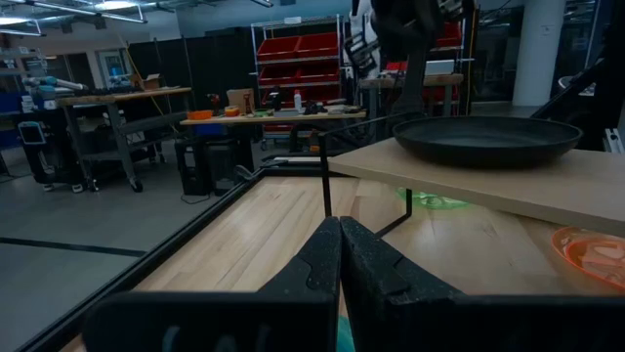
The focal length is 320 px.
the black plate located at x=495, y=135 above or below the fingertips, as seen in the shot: Above.
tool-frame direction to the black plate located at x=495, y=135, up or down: Down.
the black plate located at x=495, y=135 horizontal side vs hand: Right.
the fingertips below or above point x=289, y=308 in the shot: Above.
